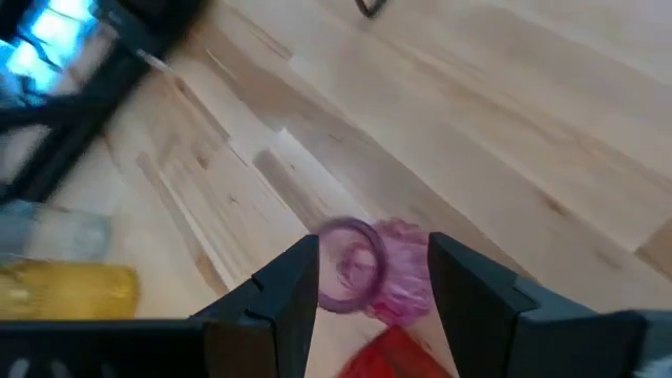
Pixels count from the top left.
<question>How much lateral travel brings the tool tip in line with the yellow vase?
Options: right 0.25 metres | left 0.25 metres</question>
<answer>left 0.25 metres</answer>
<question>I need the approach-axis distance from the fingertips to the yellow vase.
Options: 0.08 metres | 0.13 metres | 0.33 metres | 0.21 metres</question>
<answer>0.13 metres</answer>
